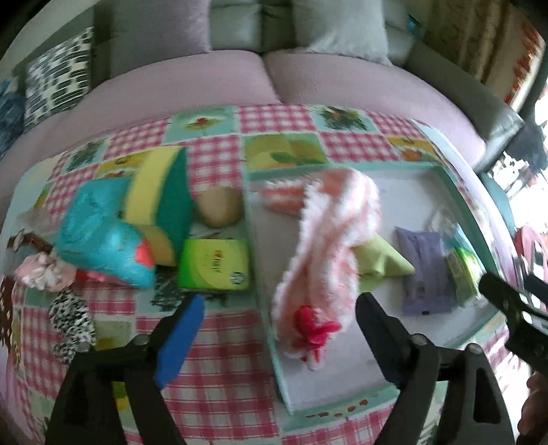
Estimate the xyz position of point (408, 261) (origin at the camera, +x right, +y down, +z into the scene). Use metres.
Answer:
(0.137, 0.038, 0.192)

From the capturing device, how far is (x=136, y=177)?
5.21 inches

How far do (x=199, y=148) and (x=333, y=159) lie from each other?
191mm

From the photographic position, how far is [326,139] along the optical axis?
1.038 feet

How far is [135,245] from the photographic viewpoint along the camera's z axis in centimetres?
15.2

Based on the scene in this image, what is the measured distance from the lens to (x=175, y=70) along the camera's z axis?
49.1cm

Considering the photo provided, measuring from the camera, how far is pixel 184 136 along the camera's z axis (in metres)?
0.309

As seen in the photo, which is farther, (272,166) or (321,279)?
(272,166)

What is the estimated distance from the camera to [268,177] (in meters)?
0.235

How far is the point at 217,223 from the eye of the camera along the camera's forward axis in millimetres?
220

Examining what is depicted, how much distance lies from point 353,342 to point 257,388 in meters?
0.093

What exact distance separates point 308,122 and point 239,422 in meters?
0.406

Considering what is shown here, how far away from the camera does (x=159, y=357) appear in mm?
59

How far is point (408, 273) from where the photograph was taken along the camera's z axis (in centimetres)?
18.3

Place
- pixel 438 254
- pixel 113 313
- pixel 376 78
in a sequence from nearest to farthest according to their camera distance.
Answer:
pixel 113 313 → pixel 438 254 → pixel 376 78

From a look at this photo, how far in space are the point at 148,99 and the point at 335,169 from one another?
0.468 m

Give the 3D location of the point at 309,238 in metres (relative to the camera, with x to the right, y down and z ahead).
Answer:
(0.028, 0.012, 0.172)

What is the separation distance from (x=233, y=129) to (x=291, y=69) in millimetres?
380

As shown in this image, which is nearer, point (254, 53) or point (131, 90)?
point (131, 90)

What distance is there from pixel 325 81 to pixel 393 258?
48.6 centimetres

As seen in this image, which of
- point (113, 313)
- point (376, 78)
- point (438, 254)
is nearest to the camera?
point (113, 313)

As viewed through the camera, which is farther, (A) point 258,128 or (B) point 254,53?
(B) point 254,53

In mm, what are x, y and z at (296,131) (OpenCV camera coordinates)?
(34, -143, 322)
